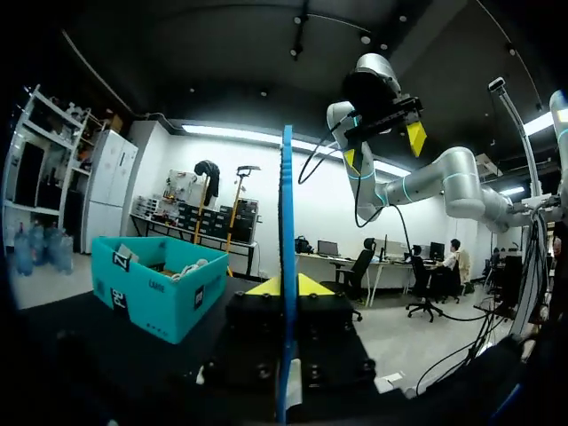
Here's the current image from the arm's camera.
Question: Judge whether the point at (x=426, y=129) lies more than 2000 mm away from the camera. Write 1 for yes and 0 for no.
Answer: 1

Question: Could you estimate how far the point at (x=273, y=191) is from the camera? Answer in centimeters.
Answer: About 322.7 cm

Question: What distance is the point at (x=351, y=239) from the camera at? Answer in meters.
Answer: About 3.173 m

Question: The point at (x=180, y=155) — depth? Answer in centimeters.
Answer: About 320.1 cm

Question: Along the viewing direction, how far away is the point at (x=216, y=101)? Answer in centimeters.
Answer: About 304.4 cm

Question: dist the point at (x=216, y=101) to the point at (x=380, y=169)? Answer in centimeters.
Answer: About 340.2 cm

